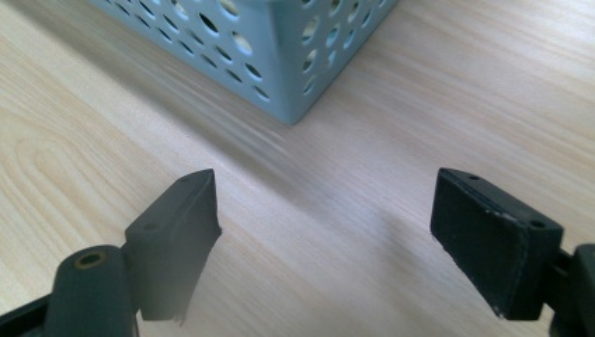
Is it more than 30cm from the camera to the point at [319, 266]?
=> No
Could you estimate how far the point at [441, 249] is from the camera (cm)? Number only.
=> 12
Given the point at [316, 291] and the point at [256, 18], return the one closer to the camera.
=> point at [256, 18]
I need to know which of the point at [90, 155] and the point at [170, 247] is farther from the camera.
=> point at [90, 155]
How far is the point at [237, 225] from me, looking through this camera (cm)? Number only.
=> 13
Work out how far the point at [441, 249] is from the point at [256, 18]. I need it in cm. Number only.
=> 11
